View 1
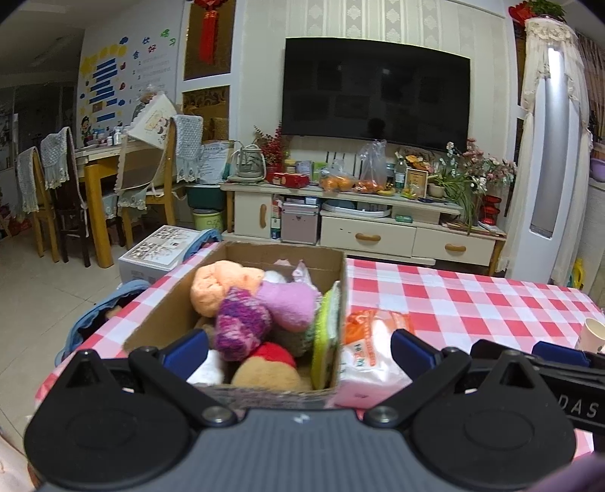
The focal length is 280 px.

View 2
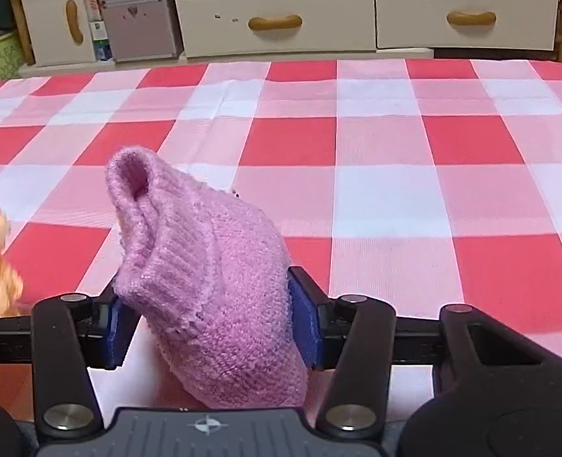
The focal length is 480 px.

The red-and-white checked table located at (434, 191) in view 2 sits 23 centimetres from the camera.
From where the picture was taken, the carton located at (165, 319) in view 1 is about 30 centimetres away.
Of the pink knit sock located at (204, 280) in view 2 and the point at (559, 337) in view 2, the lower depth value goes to the pink knit sock located at (204, 280) in view 2.
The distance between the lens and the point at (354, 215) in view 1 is 149 centimetres.
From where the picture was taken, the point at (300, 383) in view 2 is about 12 centimetres away.
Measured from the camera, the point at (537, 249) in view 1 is 118 centimetres away.
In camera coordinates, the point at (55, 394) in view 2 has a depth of 6 centimetres.
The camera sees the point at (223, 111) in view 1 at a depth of 168 centimetres.
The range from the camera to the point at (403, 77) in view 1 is 131 centimetres.
